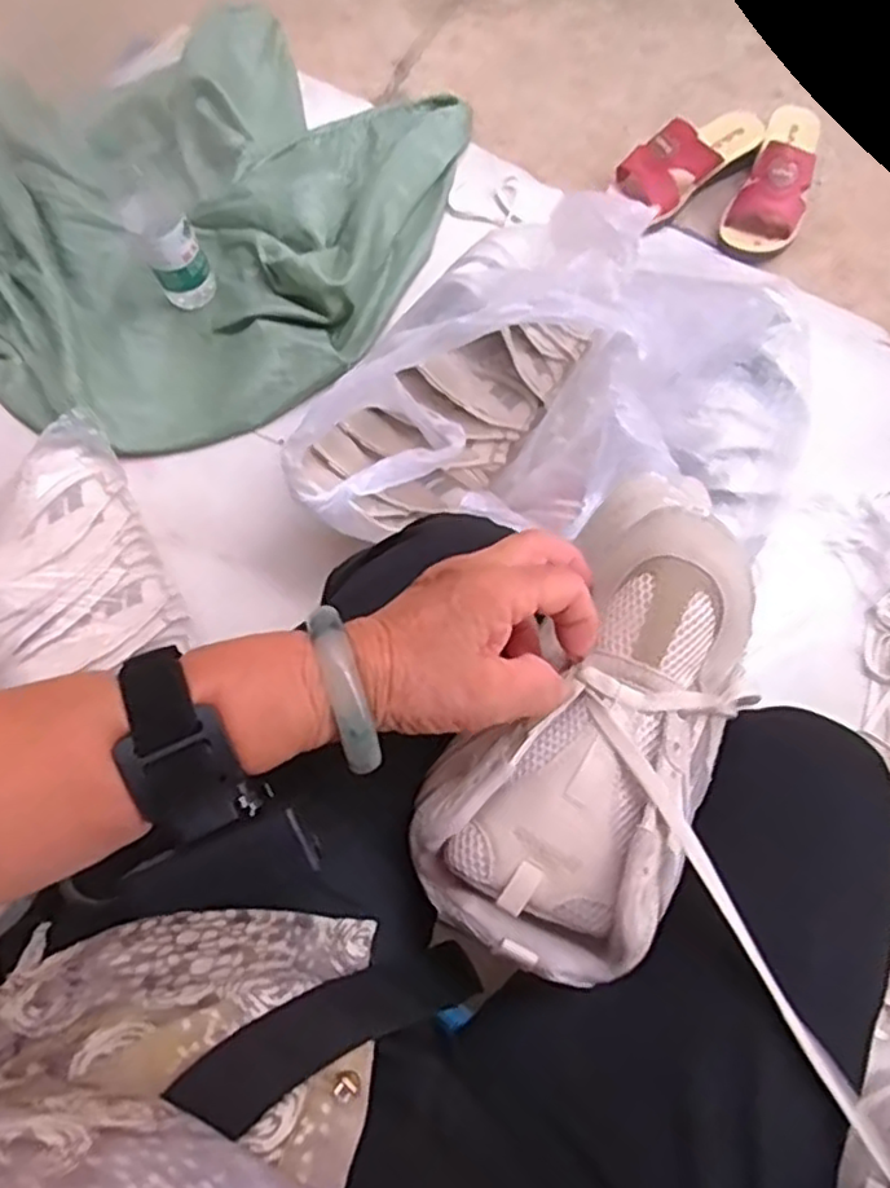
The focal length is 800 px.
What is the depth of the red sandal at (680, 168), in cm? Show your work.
Opposite edges: (633, 199), (741, 111)
Actual size ≈ 17.2 cm
Apparent size = √((741 − 633)² + (199 − 111)²) = 139 px
Distance = focal length × actual size ÷ apparent size = 800 × 17.2 ÷ 139 = 99.0 cm
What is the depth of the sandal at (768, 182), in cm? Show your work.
Opposite edges: (814, 113), (744, 255)
Actual size ≈ 19.3 cm
Apparent size = √((814 − 744)² + (255 − 113)²) = 158 px
Distance = focal length × actual size ÷ apparent size = 800 × 19.3 ÷ 158 = 97.7 cm
